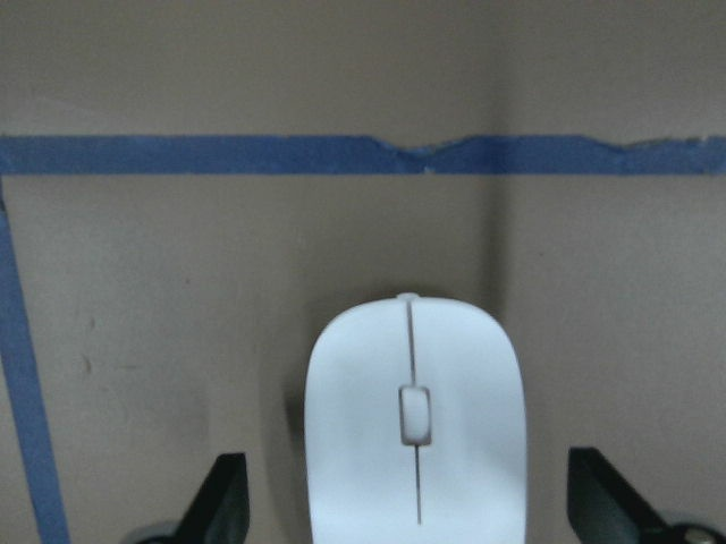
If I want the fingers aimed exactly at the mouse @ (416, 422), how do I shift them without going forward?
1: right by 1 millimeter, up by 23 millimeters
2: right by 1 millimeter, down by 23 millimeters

1

